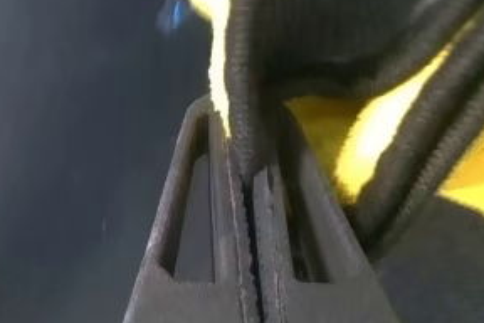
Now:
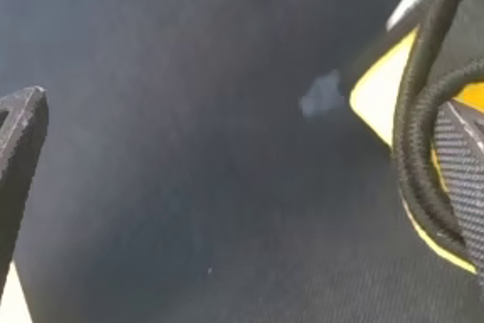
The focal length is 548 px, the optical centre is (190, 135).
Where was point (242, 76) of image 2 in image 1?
[94, 9]
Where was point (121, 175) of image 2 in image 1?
[1, 148]
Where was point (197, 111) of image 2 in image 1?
[58, 60]
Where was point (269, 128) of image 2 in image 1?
[130, 59]
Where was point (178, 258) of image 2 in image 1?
[70, 222]
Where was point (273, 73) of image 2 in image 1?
out of view
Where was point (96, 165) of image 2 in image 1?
out of view
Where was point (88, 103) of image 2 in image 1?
out of view
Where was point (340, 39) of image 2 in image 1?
out of view
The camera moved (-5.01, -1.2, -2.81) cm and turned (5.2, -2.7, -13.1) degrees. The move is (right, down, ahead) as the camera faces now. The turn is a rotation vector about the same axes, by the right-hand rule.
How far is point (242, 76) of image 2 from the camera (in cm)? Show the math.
Match in image 1: (94, 9)
Lens distortion: small
Corrected for the turn = (94, 9) rotated by (-5.2, 2.7, 13.1) degrees = (146, 46)
Shift in x = 146 - 242 = -96 px
Pixels from centre = 146 - 190 = -44 px
Depth = (focal length * move right - pixels from centre * move ahead) / shift = (548 * (-5.01) - (-44) * (-2.81)) / (-96) = (-2745.48 - 123.64) / (-96) = -2869.12 / (-96) = 29.9 cm
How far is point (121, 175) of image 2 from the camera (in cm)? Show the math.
Match in image 1: (1, 148)
Lens distortion: small
Corrected for the turn = (1, 148) rotated by (-5.2, 2.7, 13.1) degrees = (25, 157)
Shift in x = 25 - 121 = -96 px
Pixels from centre = 25 - 190 = -165 px
Depth = (focal length * move right - pixels from centre * move ahead) / shift = (548 * (-5.01) - (-165) * (-2.81)) / (-96) = (-2745.48 - 463.65) / (-96) = -3209.13 / (-96) = 33.4 cm
